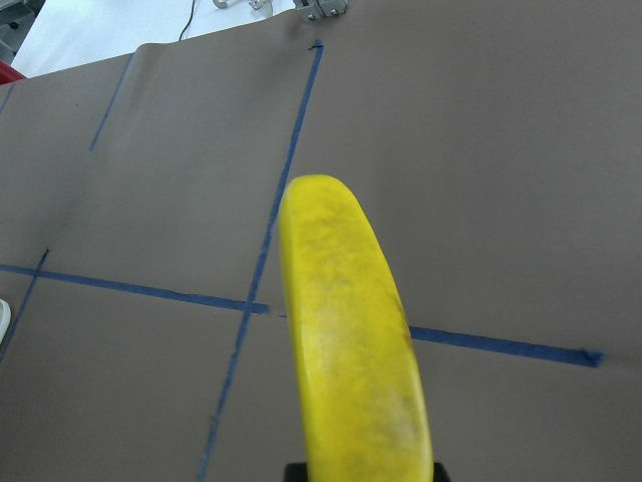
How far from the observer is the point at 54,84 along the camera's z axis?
0.902 m

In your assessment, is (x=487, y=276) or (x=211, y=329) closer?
(x=487, y=276)

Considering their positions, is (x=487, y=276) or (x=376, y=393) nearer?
(x=376, y=393)

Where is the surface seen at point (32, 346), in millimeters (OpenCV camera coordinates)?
(-385, 143, 615)

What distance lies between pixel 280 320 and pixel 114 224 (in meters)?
0.321

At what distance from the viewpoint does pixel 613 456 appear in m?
0.291

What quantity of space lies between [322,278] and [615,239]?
29.1 centimetres

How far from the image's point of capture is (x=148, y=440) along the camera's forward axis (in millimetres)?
466

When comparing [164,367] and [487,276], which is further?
[164,367]

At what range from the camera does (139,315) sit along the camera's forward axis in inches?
21.32

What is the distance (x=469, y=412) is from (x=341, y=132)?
30.6cm

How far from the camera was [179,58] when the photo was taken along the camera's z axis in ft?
2.364

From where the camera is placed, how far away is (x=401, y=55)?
50.5 cm

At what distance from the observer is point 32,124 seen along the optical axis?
881 mm

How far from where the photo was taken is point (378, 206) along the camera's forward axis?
44.5cm

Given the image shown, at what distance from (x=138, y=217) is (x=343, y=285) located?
1.765 ft

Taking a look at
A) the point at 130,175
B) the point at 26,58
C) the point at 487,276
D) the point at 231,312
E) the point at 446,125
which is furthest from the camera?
the point at 26,58

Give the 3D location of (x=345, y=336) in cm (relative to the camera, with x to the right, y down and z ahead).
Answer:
(0.7, 2.7, 13.0)

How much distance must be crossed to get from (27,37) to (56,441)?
1.199 metres

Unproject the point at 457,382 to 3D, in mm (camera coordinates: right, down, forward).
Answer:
(103, 108, 351)

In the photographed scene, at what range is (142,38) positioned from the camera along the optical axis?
0.944 metres

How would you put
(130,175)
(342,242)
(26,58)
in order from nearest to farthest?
(342,242)
(130,175)
(26,58)

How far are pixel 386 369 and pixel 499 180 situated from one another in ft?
1.034
